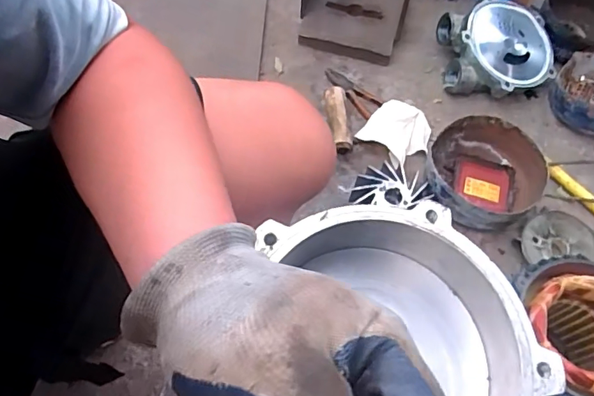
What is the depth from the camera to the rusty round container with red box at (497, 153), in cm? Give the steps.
Edge pixels: (428, 172), (548, 172)
Actual span across the line of sight ~ 21.5 cm
Apparent span = 548 - 428 = 120 px
Focal length ~ 490 px
Depth = focal length * actual span / apparent span = 490 * 21.5 / 120 = 87.8 cm
